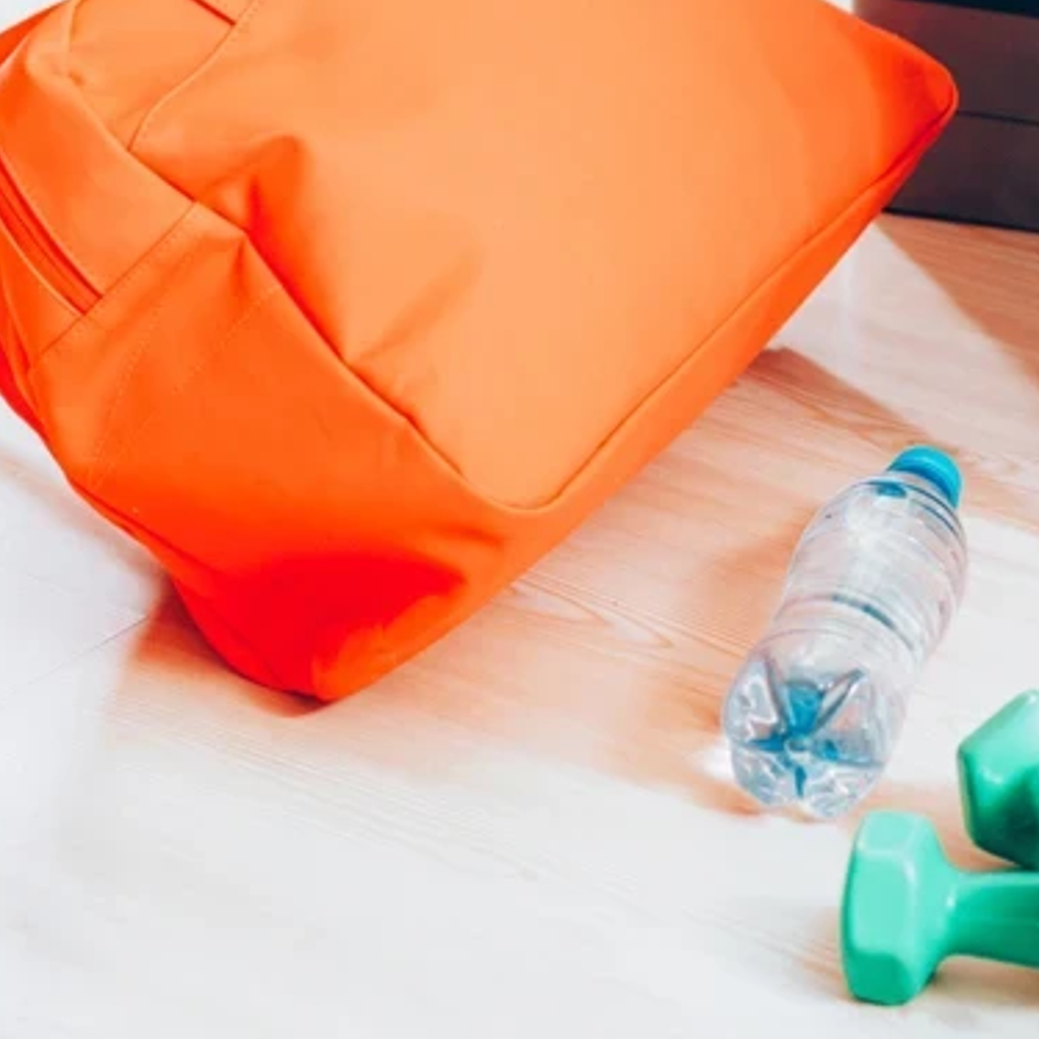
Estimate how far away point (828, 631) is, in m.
2.523
